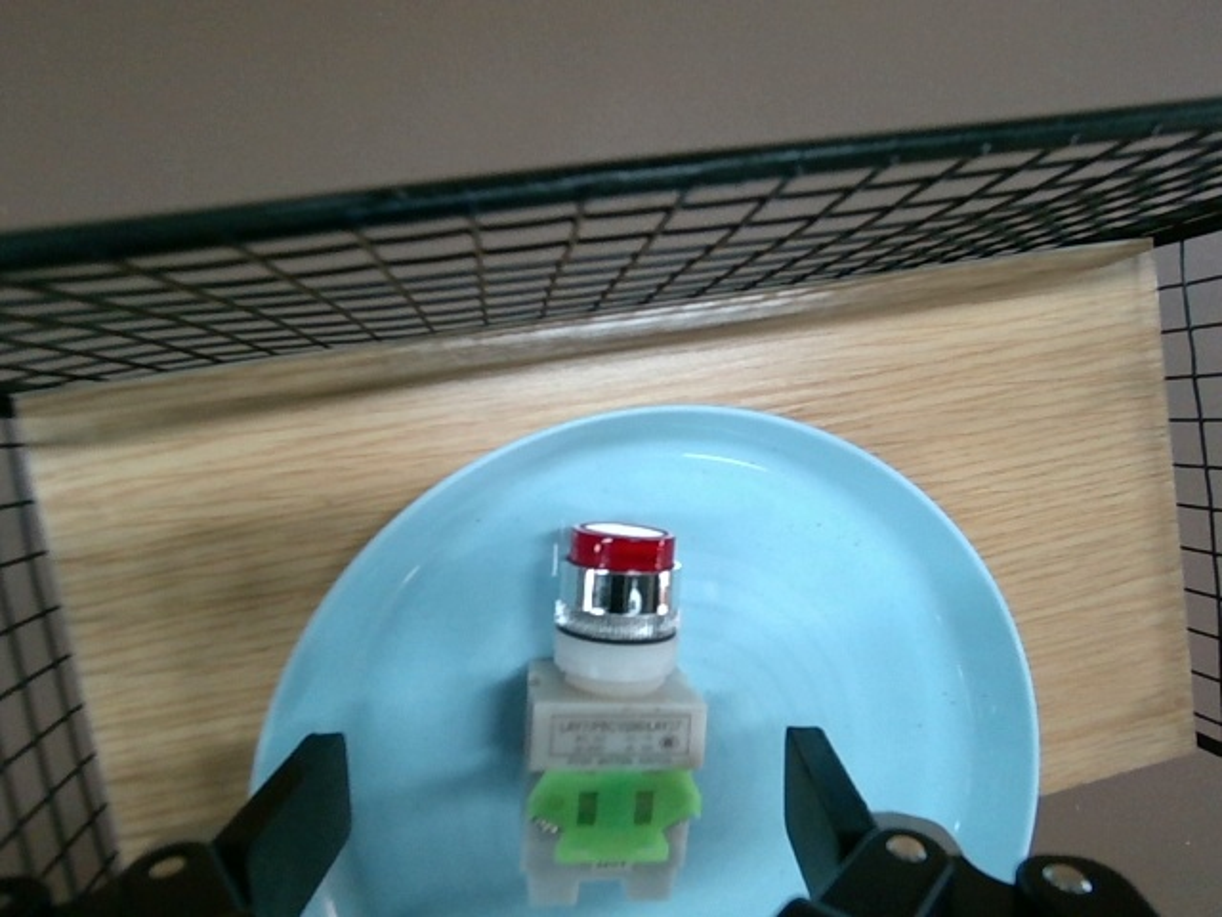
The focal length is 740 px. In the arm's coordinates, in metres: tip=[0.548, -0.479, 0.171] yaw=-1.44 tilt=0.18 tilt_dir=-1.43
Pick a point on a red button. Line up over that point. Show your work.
Red button: at (613, 721)
Going straight down, the gripper lands at: (570, 746)
Offset right in the picture ≈ 0.009 m
Offset up in the picture ≈ 0.008 m
Picture right, in the arm's axes = (cos(yaw), sin(yaw)) = (cos(-1.44), sin(-1.44)) = (0.130, -0.991)
Picture up, in the arm's axes = (-sin(yaw), cos(yaw)) = (0.991, 0.130)
Move = offset right × picture right + offset up × picture up = 0.009 × (0.130, -0.991) + 0.008 × (0.991, 0.130) = (0.009, -0.008) m
Goal = tip + move = (0.548, -0.479) + (0.009, -0.008) = (0.557, -0.487) m
Length of the move = √(0.009² + (-0.008)²) = 0.012 m
Lined up before the move (within 0.02 m)? 0.012 < 0.02, so yes
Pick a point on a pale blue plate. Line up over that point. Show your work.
Pale blue plate: at (860, 633)
Going straight down, the gripper lands at: (570, 746)
Offset right in the picture ≈ 0.079 m
Offset up in the picture ≈ 0.014 m
Picture right, in the arm's axes = (cos(yaw), sin(yaw)) = (cos(-1.44), sin(-1.44)) = (0.130, -0.991)
Picture up, in the arm's axes = (-sin(yaw), cos(yaw)) = (0.991, 0.130)
Move = offset right × picture right + offset up × picture up = 0.079 × (0.130, -0.991) + 0.014 × (0.991, 0.130) = (0.024, -0.076) m
Goal = tip + move = (0.548, -0.479) + (0.024, -0.076) = (0.572, -0.555) m
Length of the move = √(0.024² + (-0.076)²) = 0.080 m
Lined up before the move (within 0.02 m)? 0.080 ≥ 0.02, so no
